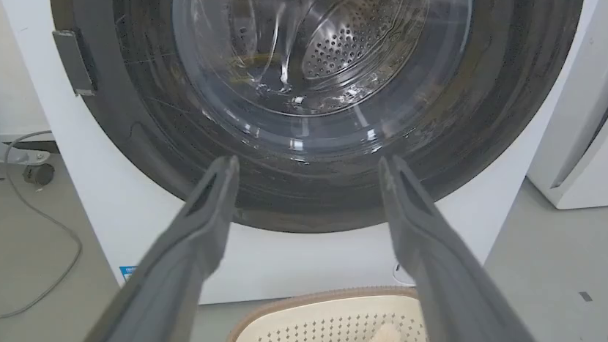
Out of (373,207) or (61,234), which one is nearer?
(373,207)

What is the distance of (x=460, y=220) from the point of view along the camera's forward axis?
0.55m

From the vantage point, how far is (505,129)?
0.40 m

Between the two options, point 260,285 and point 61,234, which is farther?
point 61,234

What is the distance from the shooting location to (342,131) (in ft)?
1.51

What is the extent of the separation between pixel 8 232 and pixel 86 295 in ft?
0.98

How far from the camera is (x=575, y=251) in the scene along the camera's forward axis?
2.455 ft

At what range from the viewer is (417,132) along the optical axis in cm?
42.4

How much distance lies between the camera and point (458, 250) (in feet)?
0.22

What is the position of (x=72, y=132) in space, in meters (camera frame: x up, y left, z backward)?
(0.044, 0.262, -0.405)

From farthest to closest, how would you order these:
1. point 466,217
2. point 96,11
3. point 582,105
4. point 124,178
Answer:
point 582,105 > point 466,217 > point 124,178 > point 96,11

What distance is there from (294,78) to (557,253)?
27.41 inches

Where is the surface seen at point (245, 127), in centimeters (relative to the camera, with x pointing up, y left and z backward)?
(5.3, 7.3, -43.8)

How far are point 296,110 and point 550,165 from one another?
71.9 cm

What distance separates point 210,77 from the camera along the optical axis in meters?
0.40

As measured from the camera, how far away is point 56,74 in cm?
36.2

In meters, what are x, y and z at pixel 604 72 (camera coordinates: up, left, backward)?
(0.192, -0.592, -0.653)

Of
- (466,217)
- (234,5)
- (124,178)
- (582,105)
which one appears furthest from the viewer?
(582,105)

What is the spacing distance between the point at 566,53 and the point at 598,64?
0.47 m

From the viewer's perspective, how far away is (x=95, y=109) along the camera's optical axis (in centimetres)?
36.0

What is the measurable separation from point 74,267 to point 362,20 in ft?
2.37

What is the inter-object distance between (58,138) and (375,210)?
382mm

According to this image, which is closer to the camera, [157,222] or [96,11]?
[96,11]
